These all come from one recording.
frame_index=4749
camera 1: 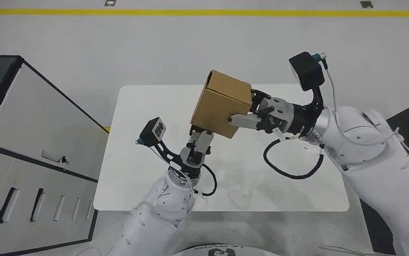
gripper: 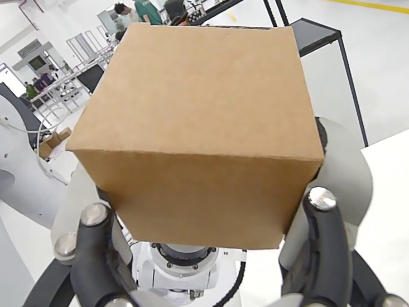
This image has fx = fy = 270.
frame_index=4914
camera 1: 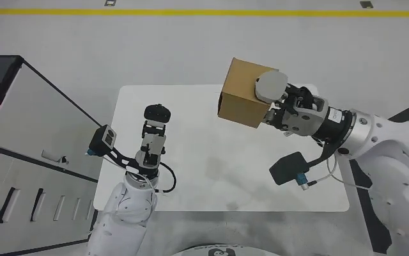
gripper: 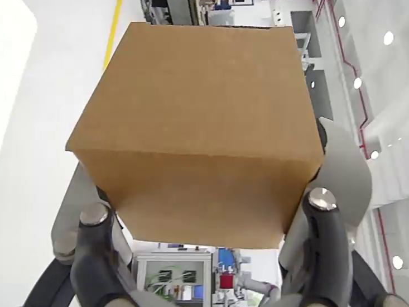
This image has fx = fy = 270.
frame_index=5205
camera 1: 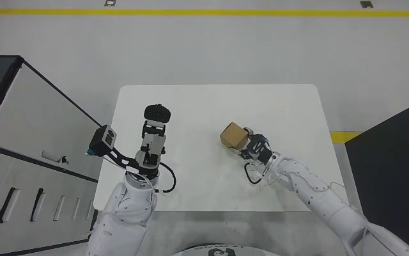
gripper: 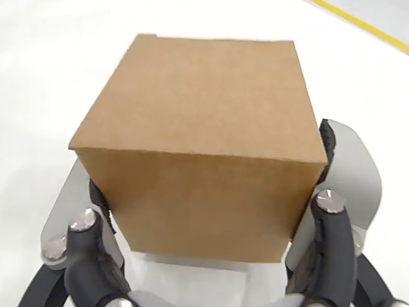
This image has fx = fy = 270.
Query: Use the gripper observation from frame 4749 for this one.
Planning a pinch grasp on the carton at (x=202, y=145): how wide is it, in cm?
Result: approximately 7.7 centimetres
